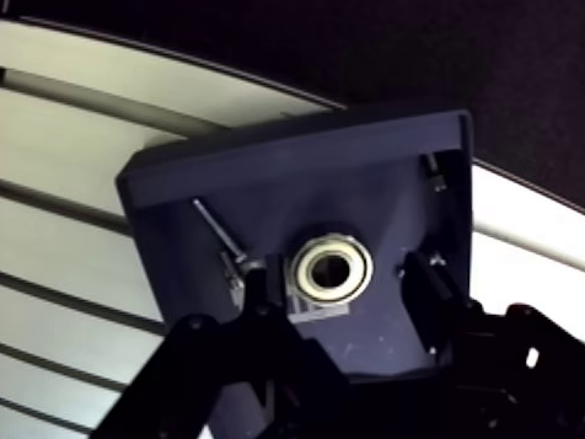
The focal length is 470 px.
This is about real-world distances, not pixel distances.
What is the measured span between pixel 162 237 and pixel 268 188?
1.79 inches

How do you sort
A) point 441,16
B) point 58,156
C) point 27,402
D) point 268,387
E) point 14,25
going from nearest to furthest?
point 268,387 < point 14,25 < point 58,156 < point 27,402 < point 441,16

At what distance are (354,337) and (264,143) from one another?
0.370ft

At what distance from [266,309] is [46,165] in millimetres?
118

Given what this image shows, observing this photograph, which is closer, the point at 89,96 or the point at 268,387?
the point at 268,387

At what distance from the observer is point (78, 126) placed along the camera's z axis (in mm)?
175

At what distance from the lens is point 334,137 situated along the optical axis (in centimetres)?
15.4

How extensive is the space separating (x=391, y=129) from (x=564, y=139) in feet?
3.789

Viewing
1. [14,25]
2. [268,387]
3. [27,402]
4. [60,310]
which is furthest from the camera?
[27,402]

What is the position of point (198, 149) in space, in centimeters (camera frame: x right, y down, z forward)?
(-3.2, -2.4, 16.0)

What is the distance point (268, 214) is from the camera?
19.0cm

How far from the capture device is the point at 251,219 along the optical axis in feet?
0.625

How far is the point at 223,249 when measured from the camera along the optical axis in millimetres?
194

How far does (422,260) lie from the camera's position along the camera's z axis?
0.166m

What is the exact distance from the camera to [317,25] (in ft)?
3.032

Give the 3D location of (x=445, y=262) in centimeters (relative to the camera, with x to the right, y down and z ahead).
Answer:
(6.5, 1.8, 19.3)

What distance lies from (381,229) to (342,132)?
58 mm

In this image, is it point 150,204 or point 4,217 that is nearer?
point 150,204

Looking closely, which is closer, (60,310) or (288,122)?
(288,122)

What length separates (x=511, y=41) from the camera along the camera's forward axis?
38.31 inches

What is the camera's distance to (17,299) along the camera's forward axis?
0.681 ft

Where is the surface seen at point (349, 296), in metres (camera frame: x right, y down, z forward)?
(0.024, 0.032, 0.196)

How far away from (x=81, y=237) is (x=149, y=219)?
0.051m
